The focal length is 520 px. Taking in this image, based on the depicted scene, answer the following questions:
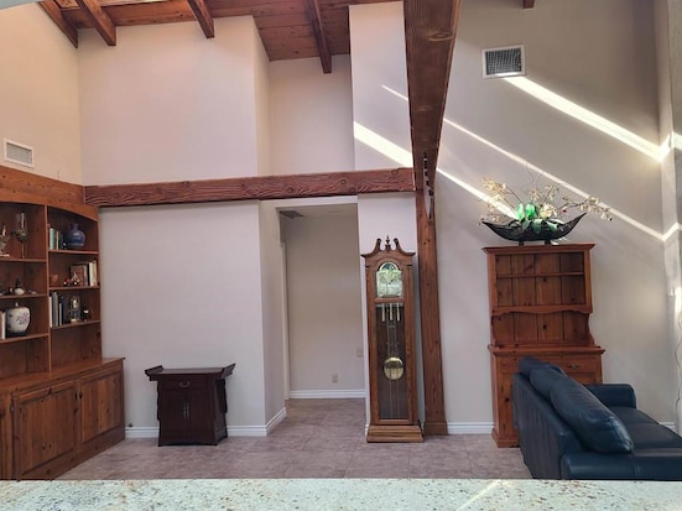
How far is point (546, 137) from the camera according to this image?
5.11 m

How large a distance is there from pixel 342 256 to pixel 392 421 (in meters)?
2.70

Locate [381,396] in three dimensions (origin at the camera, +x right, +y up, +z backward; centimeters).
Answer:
(39, -135, -489)

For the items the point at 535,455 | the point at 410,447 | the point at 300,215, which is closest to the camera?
the point at 535,455

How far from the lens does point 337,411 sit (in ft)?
20.0

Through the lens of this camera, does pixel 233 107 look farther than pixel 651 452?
Yes

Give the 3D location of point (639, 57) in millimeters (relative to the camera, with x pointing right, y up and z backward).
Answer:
(2881, 1910, -5010)

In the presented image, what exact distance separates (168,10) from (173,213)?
2.04 metres

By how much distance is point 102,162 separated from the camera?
5.49 m

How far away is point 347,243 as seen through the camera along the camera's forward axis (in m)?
7.01

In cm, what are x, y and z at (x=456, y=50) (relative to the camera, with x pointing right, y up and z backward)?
(115, 204, -520)

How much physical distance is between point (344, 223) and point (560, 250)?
303cm

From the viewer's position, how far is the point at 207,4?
5.27 m

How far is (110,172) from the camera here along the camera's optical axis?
18.0 ft

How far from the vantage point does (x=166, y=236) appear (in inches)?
212

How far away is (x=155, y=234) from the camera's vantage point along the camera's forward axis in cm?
540

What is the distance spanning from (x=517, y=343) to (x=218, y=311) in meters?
2.98

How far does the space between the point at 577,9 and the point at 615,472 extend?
450 cm

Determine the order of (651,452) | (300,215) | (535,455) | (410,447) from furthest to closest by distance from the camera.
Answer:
1. (300,215)
2. (410,447)
3. (535,455)
4. (651,452)

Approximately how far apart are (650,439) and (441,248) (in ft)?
8.11

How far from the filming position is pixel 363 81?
5.32 meters

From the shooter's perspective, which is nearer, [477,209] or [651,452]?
[651,452]

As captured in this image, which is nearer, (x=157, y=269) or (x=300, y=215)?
(x=157, y=269)
